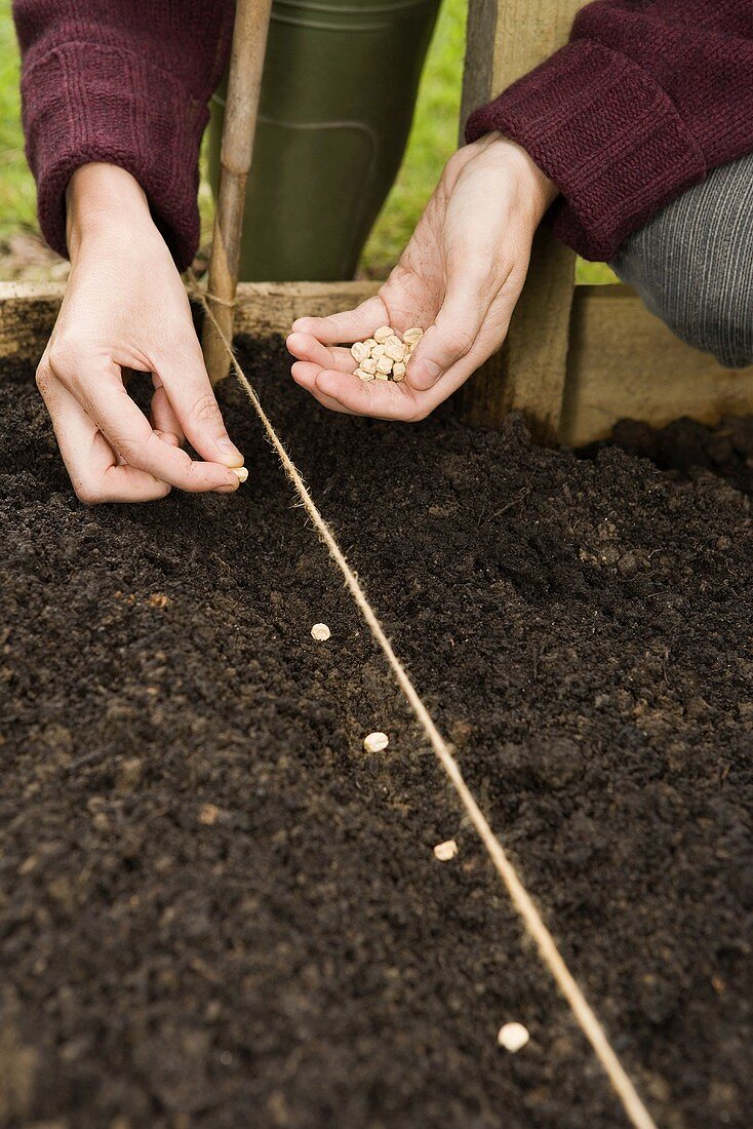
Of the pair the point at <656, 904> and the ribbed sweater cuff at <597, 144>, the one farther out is the ribbed sweater cuff at <597, 144>.
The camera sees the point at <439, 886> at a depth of 566 millimetres.
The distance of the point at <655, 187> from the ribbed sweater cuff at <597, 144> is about 38 millimetres.
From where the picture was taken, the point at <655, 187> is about 713 millimetres away.
